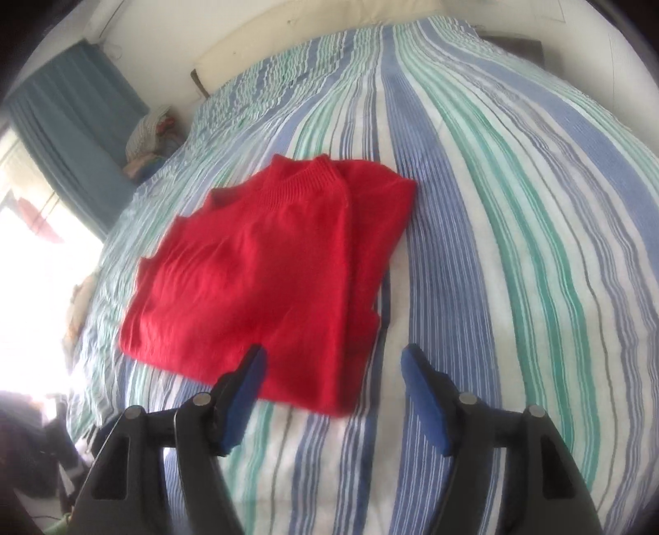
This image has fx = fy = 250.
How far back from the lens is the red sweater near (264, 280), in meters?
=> Approximately 0.200 m.
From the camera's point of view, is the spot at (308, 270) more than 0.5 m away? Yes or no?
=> No.
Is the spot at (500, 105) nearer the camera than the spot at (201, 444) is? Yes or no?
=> No.
